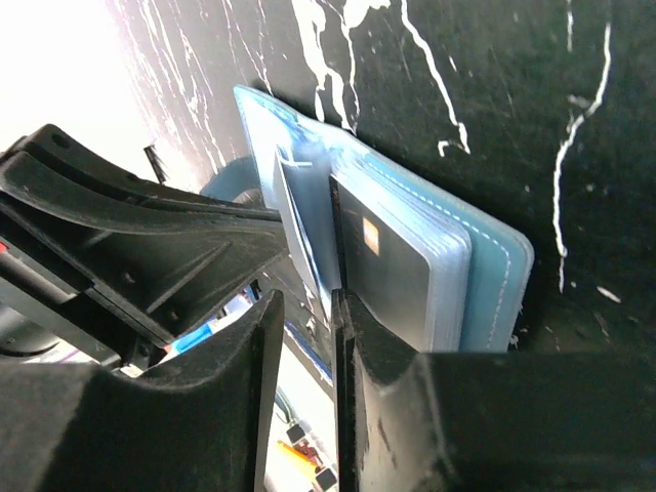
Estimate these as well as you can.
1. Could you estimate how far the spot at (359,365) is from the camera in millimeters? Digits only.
76
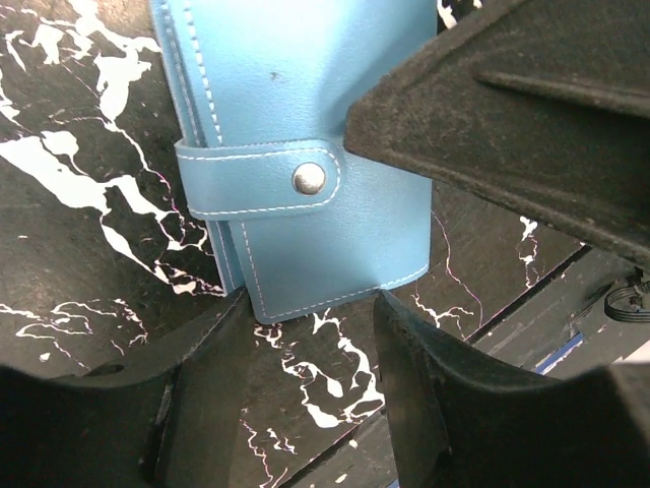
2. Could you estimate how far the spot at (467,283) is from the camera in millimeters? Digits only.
197
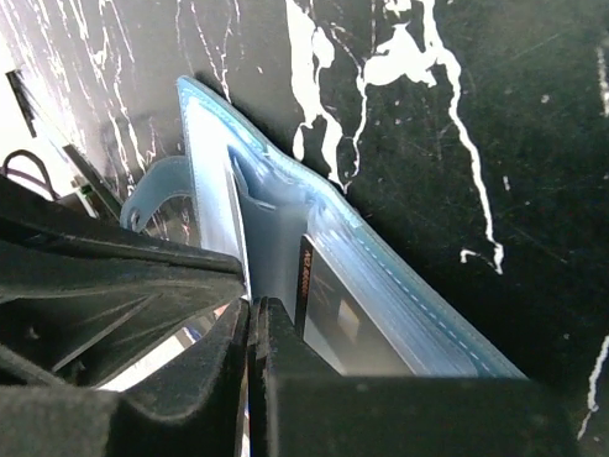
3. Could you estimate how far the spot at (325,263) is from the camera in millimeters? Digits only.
146
